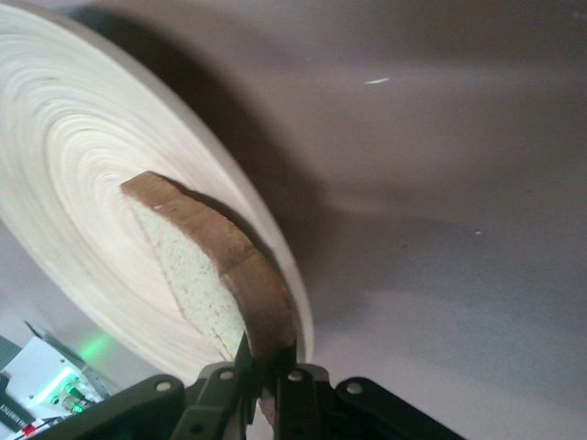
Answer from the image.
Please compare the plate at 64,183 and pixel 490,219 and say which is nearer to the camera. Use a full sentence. Of the plate at 64,183 and pixel 490,219, the shallower in depth is pixel 490,219.
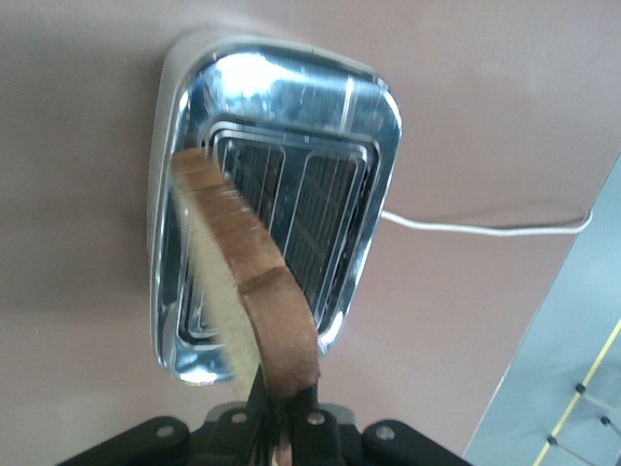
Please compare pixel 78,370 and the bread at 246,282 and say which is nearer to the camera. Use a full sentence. Of pixel 78,370 and the bread at 246,282, the shallower in depth is the bread at 246,282.
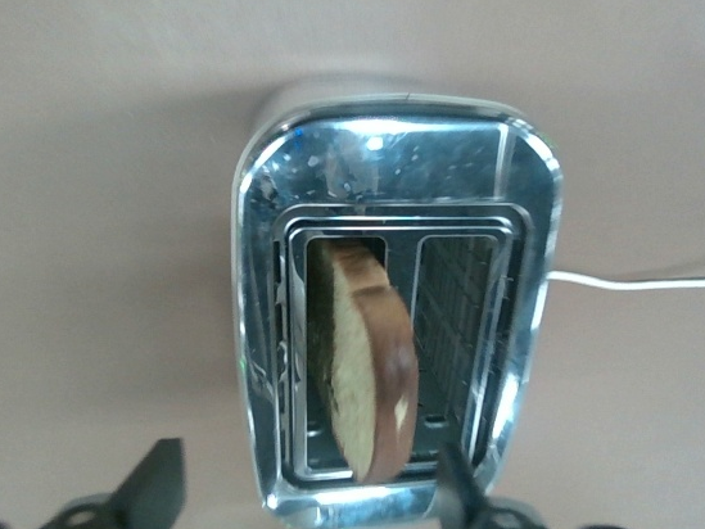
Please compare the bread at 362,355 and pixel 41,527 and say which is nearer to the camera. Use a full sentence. Of the bread at 362,355 and pixel 41,527, the shallower in depth is the bread at 362,355.
